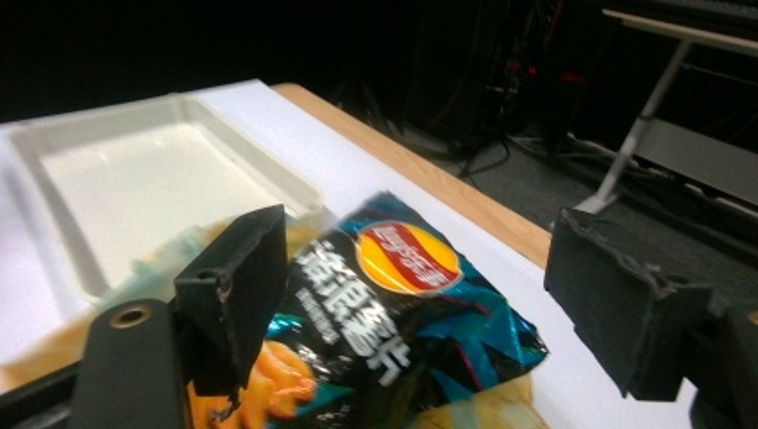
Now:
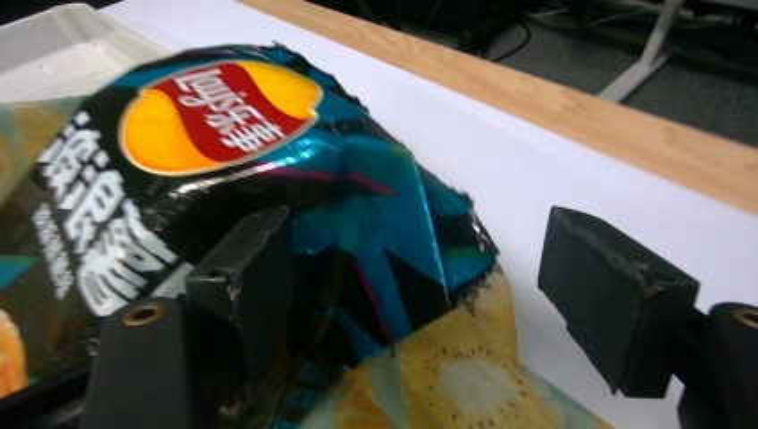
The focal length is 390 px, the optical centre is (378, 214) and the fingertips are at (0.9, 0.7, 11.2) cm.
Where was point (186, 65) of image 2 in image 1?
[374, 220]
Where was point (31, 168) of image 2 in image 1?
[289, 265]
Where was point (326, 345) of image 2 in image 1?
[420, 392]
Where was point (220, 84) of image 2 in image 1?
[398, 238]
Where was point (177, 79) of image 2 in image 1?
[374, 230]
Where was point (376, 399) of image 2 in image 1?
[454, 425]
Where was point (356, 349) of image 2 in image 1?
[447, 395]
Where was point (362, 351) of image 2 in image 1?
[452, 396]
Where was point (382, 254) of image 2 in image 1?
[480, 344]
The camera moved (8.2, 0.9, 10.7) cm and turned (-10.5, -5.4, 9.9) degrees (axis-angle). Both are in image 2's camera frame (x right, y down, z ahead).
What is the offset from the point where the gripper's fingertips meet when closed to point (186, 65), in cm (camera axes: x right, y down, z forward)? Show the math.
Same point in image 1: (374, 220)
Lens distortion: small
With the camera's turn undone = (374, 220) rotated by (10.5, 5.4, -9.9) degrees = (406, 146)
Disparity in x = 406 - 186 = 220 px
Pixels from centre = 406 - 378 = 28 px
Depth = (focal length · move right - pixels from centre · move ahead) / disparity = (390 · 8.2 - 28 · 10.7) / 220 = (3198 - 299.6) / 220 = 2898.4 / 220 = 13.2 cm
Right of the camera = (x - centre x) · depth / focal length = (186 - 378) · 13.2 / 390 = -6.5 cm
Down from the camera = (y - centre y) · depth / focal length = (65 - 214) · 13.2 / 390 = -5.0 cm
Offset = (right, down, depth) - fingertips = (-6.5, -5.0, 13.2) - (0.9, 0.7, 11.2) = (-7.4, -5.7, 2.0) cm
Is that point where the fingertips would close? no
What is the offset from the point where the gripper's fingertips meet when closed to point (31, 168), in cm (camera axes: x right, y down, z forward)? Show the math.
Same point in image 1: (289, 265)
Lens distortion: small
With the camera's turn undone = (289, 265) rotated by (10.5, 5.4, -9.9) degrees = (331, 204)
Disparity in x = 331 - 31 = 300 px
Pixels from centre = 331 - 378 = -47 px
Depth = (focal length · move right - pixels from centre · move ahead) / disparity = (390 · 8.2 - (-47) · 10.7) / 300 = (3198 - (-502.9)) / 300 = 3700.9 / 300 = 12.3 cm
Right of the camera ≈ -11.1 cm
Down from the camera ≈ -1.4 cm
Offset = (right, down, depth) - fingertips = (-11.1, -1.4, 12.3) - (0.9, 0.7, 11.2) = (-12.0, -2.1, 1.1) cm
Is that point where the fingertips would close? no
